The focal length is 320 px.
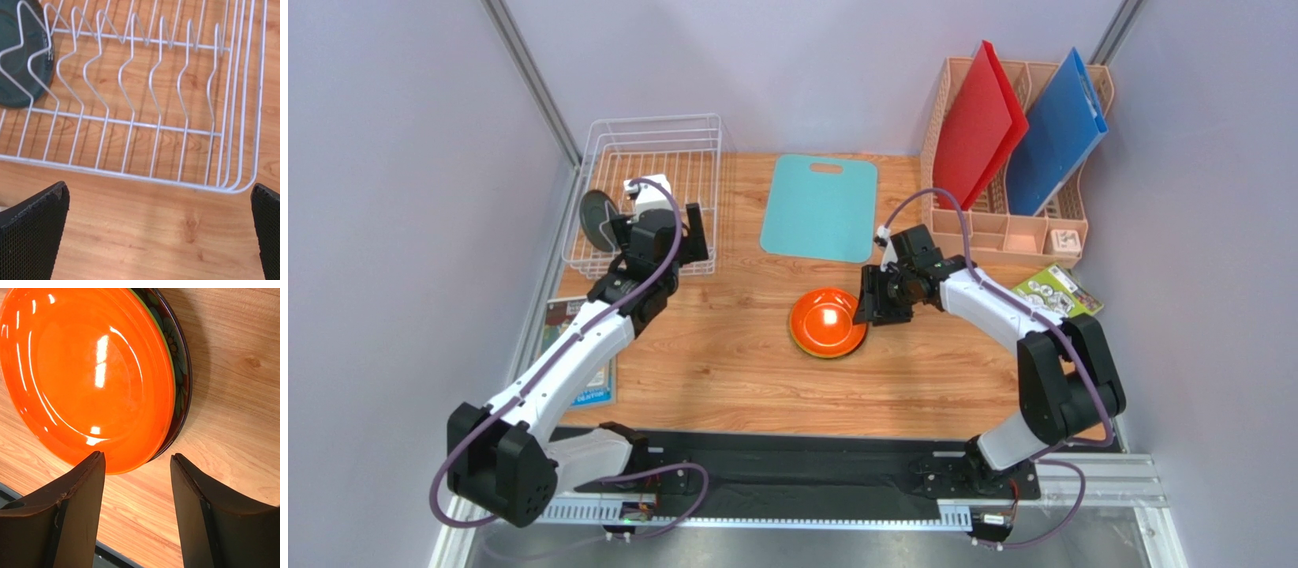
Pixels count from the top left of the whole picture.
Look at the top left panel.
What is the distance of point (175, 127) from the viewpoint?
0.355 meters

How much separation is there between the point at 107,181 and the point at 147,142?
0.213 ft

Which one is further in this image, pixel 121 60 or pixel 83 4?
pixel 83 4

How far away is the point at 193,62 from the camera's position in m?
0.405

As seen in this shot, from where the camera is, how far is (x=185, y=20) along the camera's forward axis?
0.426 meters

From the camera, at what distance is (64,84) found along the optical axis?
40.8cm

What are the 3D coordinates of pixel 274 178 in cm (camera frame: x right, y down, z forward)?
(15.5, 4.5, 35.0)

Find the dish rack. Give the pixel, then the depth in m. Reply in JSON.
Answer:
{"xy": [243, 84], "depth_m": 0.387}

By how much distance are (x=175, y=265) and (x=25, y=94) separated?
0.258 metres

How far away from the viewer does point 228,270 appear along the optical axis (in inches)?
12.73

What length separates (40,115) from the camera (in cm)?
39.6

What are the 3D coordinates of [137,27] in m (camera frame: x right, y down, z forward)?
(-0.002, -0.151, 0.429)

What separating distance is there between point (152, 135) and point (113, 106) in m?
0.063

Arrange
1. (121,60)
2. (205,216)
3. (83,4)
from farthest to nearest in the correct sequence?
1. (83,4)
2. (121,60)
3. (205,216)

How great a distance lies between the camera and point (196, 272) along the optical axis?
32.5 cm

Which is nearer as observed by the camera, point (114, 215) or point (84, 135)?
point (114, 215)

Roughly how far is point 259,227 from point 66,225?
264 millimetres

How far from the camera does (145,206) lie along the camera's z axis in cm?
35.2
